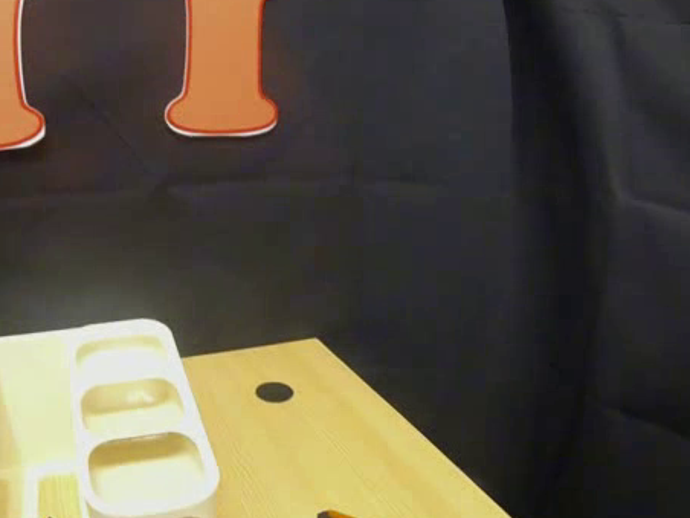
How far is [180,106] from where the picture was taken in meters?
0.569

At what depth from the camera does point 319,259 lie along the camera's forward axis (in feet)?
2.528

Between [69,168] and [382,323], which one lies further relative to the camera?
[382,323]

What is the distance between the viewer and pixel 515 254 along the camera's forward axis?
84.9cm

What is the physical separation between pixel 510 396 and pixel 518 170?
45.5cm

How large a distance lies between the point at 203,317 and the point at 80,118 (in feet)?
1.237

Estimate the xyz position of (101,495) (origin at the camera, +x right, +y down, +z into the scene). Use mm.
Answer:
(-153, 181, 262)

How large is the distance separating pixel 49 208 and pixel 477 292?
735 mm

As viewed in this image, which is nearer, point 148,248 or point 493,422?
point 148,248

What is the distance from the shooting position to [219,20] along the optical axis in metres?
0.553

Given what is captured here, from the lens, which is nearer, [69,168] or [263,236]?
[69,168]

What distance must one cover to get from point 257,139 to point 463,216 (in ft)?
1.336

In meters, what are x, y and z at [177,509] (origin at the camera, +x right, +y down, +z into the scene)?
(-0.102, 0.192, 0.276)

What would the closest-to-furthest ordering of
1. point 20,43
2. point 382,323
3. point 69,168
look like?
1. point 20,43
2. point 69,168
3. point 382,323

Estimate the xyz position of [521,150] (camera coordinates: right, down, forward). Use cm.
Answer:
(32.2, -21.4, 80.3)

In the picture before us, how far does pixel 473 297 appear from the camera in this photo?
2.984 feet

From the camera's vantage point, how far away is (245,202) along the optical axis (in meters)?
0.669

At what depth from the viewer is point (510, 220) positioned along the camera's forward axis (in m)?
0.842

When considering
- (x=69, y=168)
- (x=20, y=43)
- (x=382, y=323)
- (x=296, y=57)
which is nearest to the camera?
(x=20, y=43)

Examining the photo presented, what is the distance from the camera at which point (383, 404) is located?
0.648m

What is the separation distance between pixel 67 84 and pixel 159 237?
26.3 centimetres

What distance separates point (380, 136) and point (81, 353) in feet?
1.823

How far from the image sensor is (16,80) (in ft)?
1.457
